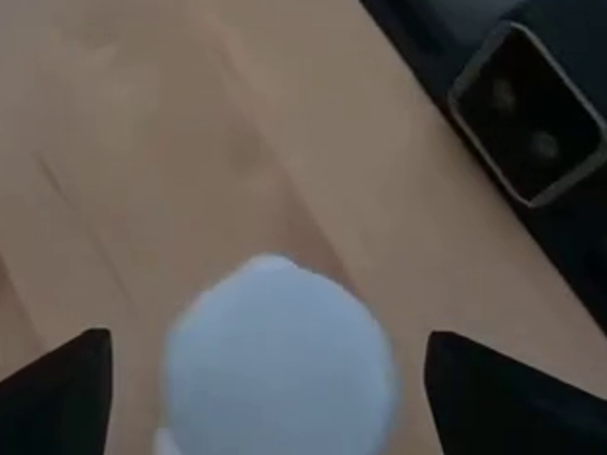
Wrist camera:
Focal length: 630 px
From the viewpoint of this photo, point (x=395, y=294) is 19cm away.
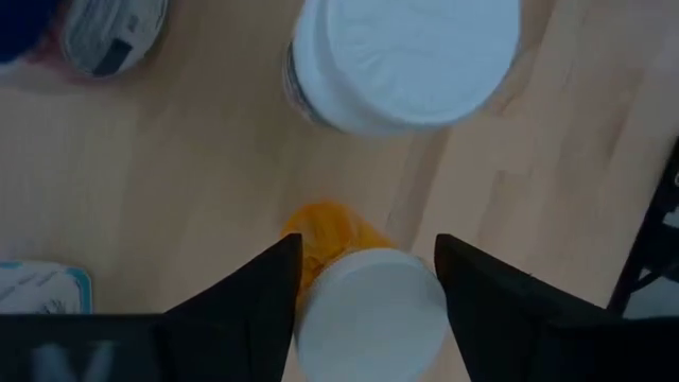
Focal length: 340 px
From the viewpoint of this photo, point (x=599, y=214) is 27cm away.
